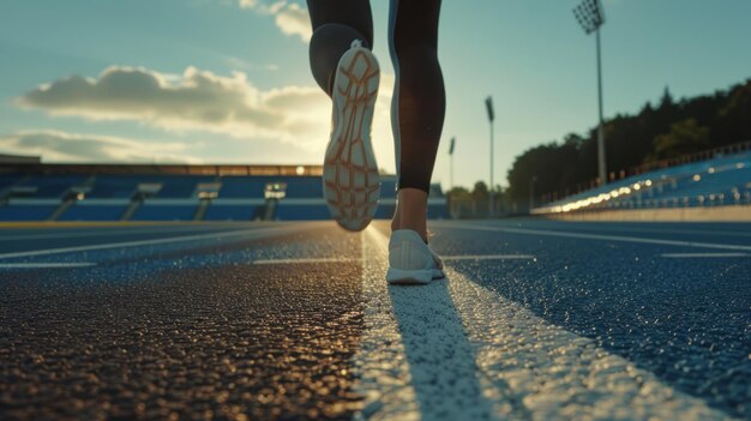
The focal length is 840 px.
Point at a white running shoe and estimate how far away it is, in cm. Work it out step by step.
Location: (353, 140)
Opposite edges: (348, 229), (358, 40)
Size in the image = sqrt((358 - 348)^2 + (229 - 40)^2) = 189 px
Real size ≈ 27.0 cm
Depth = focal length * real size / size in the image = 840 * 27.0 / 189 = 120.0 cm
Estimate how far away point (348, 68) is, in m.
1.197
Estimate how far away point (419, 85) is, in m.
1.212
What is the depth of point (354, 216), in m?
1.212
